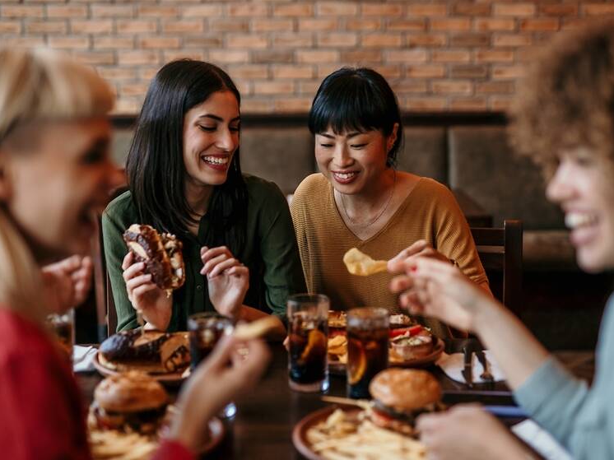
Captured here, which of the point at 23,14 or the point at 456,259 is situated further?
the point at 23,14

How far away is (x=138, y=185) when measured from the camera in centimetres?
218

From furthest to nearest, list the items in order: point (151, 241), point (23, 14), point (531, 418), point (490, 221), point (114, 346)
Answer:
1. point (23, 14)
2. point (490, 221)
3. point (151, 241)
4. point (114, 346)
5. point (531, 418)

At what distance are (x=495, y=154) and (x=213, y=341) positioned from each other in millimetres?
3709

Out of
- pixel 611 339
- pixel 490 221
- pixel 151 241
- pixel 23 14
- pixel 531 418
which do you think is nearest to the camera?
pixel 611 339

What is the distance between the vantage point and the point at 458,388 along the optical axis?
1.44 meters

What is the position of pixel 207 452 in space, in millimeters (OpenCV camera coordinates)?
(-161, 361, 1150)

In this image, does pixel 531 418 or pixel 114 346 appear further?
pixel 114 346

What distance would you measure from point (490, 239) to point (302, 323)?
1.01 m

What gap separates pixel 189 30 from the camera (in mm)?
4692

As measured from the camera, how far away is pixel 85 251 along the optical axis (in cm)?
114

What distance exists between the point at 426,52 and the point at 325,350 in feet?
12.1

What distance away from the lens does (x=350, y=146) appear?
232cm

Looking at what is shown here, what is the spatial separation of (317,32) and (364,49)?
1.10ft

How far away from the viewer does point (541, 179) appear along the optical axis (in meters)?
4.68

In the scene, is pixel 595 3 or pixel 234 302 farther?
pixel 595 3

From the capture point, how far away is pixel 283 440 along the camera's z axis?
1.22 m

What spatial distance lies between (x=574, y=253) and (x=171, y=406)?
3505mm

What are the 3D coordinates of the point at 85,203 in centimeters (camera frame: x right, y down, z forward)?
(-32, -4, 102)

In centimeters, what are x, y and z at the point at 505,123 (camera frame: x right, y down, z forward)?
(134, -71, 477)

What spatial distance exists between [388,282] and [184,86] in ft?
3.00

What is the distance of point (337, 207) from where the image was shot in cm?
249

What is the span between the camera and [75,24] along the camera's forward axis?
468 centimetres
